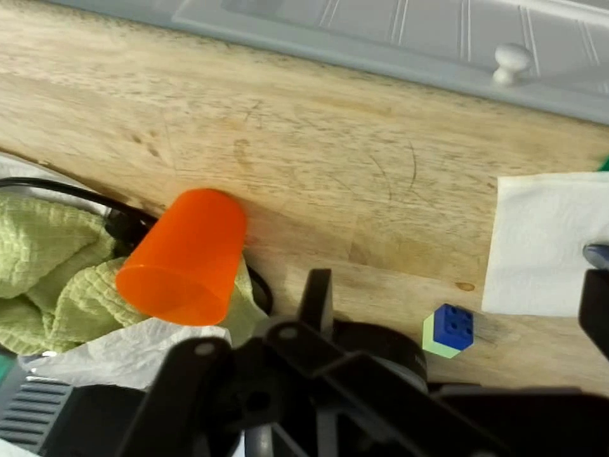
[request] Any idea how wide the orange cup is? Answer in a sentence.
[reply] Side to side, the width of the orange cup is about 6.9cm.
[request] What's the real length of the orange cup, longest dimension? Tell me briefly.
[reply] The longest side of the orange cup is approximately 10.0cm.
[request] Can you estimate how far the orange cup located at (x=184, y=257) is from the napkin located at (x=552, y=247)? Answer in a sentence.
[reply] As the crow flies, the napkin to the orange cup is 26.5cm.
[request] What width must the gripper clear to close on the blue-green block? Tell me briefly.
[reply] The true width of the blue-green block is 5.1cm.
